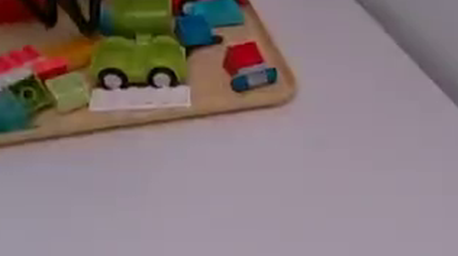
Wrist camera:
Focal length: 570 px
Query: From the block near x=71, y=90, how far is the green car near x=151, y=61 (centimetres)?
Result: 8 cm
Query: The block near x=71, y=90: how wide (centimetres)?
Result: 3 cm
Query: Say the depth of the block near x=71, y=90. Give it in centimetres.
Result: 54 cm
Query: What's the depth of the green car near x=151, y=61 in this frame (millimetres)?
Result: 571 mm
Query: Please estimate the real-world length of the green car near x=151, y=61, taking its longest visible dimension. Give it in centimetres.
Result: 9 cm
